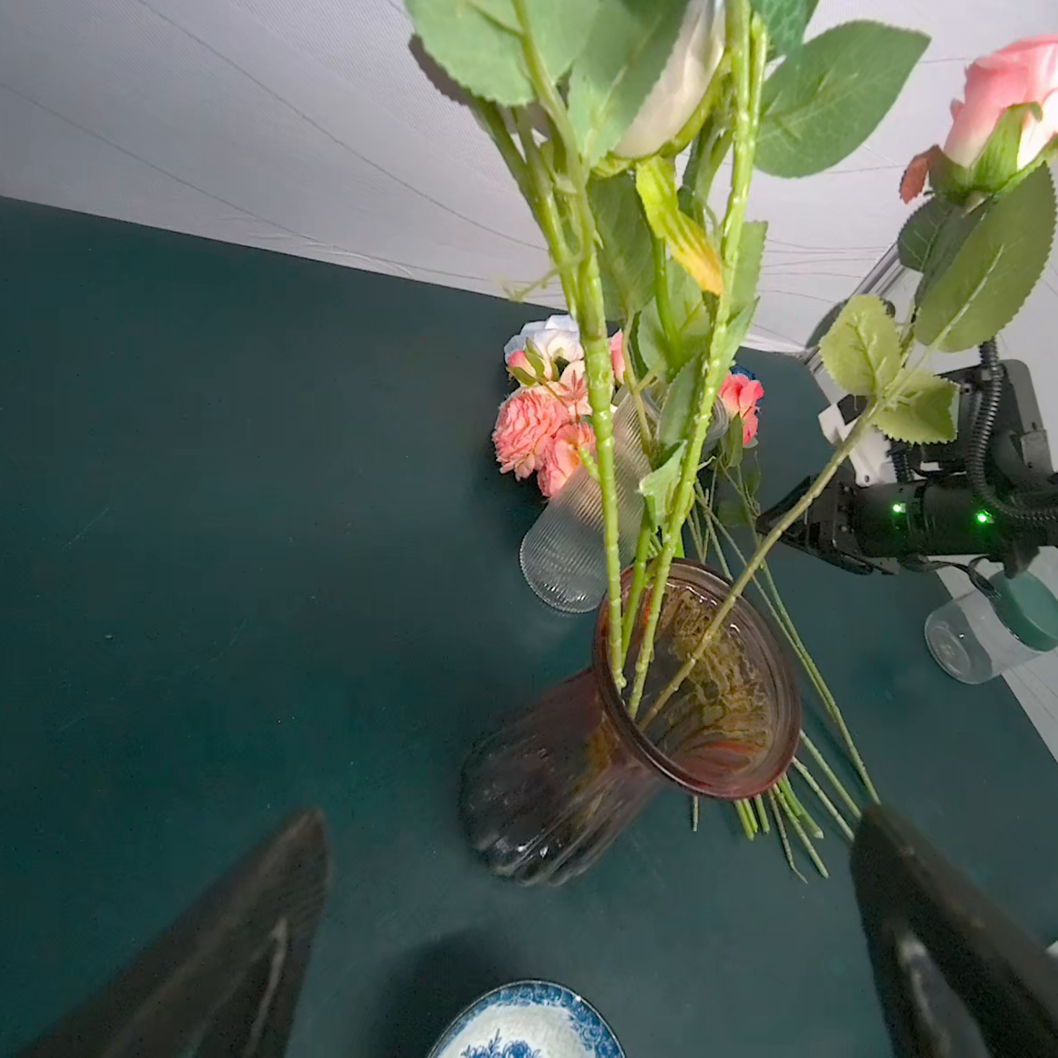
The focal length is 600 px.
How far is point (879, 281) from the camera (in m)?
0.869
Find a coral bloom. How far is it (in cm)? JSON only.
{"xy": [529, 413], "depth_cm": 49.8}
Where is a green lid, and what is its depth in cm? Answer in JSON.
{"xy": [1031, 613], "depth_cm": 59.4}
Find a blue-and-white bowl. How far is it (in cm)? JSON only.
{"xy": [529, 1019], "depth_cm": 30.4}
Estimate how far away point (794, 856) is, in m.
0.455
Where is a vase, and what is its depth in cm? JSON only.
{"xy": [565, 776], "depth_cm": 28.9}
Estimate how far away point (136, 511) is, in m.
0.390
